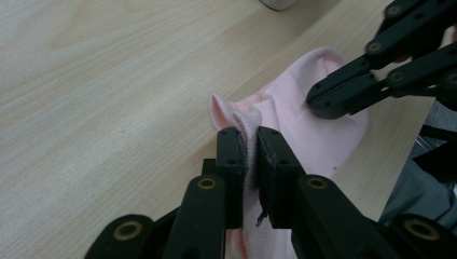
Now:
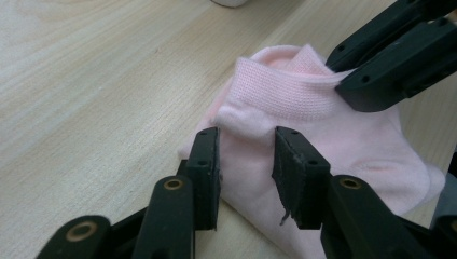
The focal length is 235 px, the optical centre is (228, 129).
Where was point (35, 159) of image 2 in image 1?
[142, 90]
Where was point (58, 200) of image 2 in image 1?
[158, 120]
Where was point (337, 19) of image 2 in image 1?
[347, 37]
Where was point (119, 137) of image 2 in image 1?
[198, 87]
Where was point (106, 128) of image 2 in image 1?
[189, 79]
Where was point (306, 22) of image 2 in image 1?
[326, 34]
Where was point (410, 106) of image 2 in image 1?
[390, 105]
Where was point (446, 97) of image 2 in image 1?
[414, 104]
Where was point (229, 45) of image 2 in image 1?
[273, 40]
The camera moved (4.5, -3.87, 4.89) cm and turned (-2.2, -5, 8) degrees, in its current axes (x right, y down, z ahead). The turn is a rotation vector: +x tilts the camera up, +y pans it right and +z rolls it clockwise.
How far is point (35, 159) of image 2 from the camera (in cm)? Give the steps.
In image 1: (142, 90)
Lens distortion: small
With the camera's turn undone = (142, 90) rotated by (2.2, 5, -8) degrees = (159, 93)
Shift in x = 159 − 35 = 124 px
Pixels from centre = 159 − 228 = -69 px
Depth = (focal length × move right − pixels from centre × move ahead) ÷ shift = (235 × 4.5 − (-69) × 4.89) ÷ 124 = (1057.5 − (-337.41)) ÷ 124 = 1394.91 ÷ 124 = 11.2 cm
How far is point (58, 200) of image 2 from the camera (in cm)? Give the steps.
In image 1: (158, 120)
Lens distortion: small
With the camera's turn undone = (158, 120) rotated by (2.2, 5, -8) degrees = (178, 119)
Shift in x = 178 − 58 = 120 px
Pixels from centre = 178 − 228 = -50 px
Depth = (focal length × move right − pixels from centre × move ahead) ÷ shift = (235 × 4.5 − (-50) × 4.89) ÷ 120 = (1057.5 − (-244.5)) ÷ 120 = 1302 ÷ 120 = 10.8 cm
